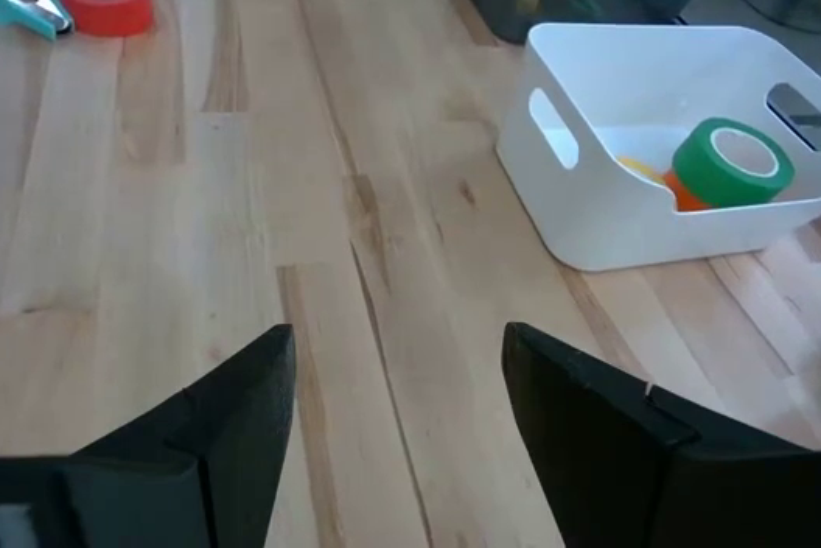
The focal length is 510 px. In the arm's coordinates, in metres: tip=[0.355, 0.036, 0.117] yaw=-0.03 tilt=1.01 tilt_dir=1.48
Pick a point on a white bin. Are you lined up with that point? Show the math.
White bin: pixel (635, 81)
Where the gripper would land if lowered straight down: (359, 498)
Offset right in the image ≈ 0.192 m
Offset up in the image ≈ 0.271 m
Image right, in the arm's axes = (cos(yaw), sin(yaw)) = (cos(-0.03), sin(-0.03)) = (1.000, -0.030)
Image up, in the arm's axes = (-sin(yaw), cos(yaw)) = (0.030, 1.000)
Move = offset right · image right + offset up · image up = 0.192 · (1.000, -0.030) + 0.271 · (0.030, 1.000) = (0.200, 0.265) m
New position = tip + move = (0.355, 0.036) + (0.200, 0.265) = (0.555, 0.301) m
Distance to move = √(0.200² + 0.265²) = 0.332 m
Lined up (within 0.02 m)? 0.332 ≥ 0.02, so no
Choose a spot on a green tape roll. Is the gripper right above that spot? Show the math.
Green tape roll: pixel (731, 165)
Where the gripper would land if lowered straight down: (359, 498)
Offset right in the image ≈ 0.219 m
Offset up in the image ≈ 0.180 m
Image right, in the arm's axes = (cos(yaw), sin(yaw)) = (cos(-0.03), sin(-0.03)) = (1.000, -0.030)
Image up, in the arm's axes = (-sin(yaw), cos(yaw)) = (0.030, 1.000)
Move = offset right · image right + offset up · image up = 0.219 · (1.000, -0.030) + 0.180 · (0.030, 1.000) = (0.224, 0.173) m
New position = tip + move = (0.355, 0.036) + (0.224, 0.173) = (0.579, 0.209) m
Distance to move = √(0.224² + 0.173²) = 0.283 m
Lined up (within 0.02 m)? 0.283 ≥ 0.02, so no
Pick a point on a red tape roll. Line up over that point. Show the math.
Red tape roll: pixel (109, 10)
Where the gripper would land if lowered straight down: (359, 498)
Offset right in the image ≈ -0.183 m
Offset up in the image ≈ 0.309 m
Image right, in the arm's axes = (cos(yaw), sin(yaw)) = (cos(-0.03), sin(-0.03)) = (1.000, -0.030)
Image up, in the arm's axes = (-sin(yaw), cos(yaw)) = (0.030, 1.000)
Move = offset right · image right + offset up · image up = -0.183 · (1.000, -0.030) + 0.309 · (0.030, 1.000) = (-0.174, 0.314) m
New position = tip + move = (0.355, 0.036) + (-0.174, 0.314) = (0.181, 0.350) m
Distance to move = √((-0.174)² + 0.314²) = 0.359 m
Lined up already (within 0.02 m)? 0.359 ≥ 0.02, so no
